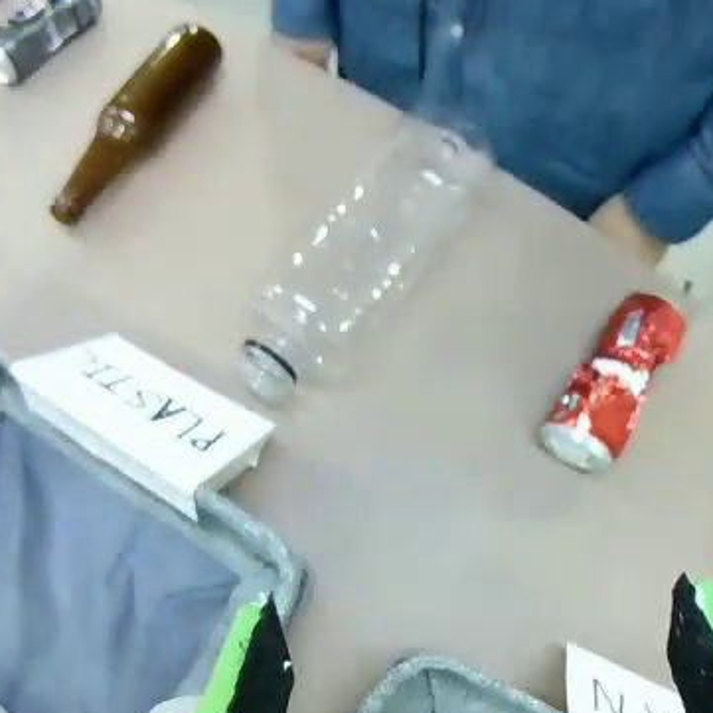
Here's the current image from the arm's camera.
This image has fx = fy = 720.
Based on the photo, the length of the red can at 613,380 is estimated at 5.3 in.
From the image, the width of the red can at 613,380 is estimated at 1.9 in.
The distance between the lens and the red can at 613,380 is 18.1 in.
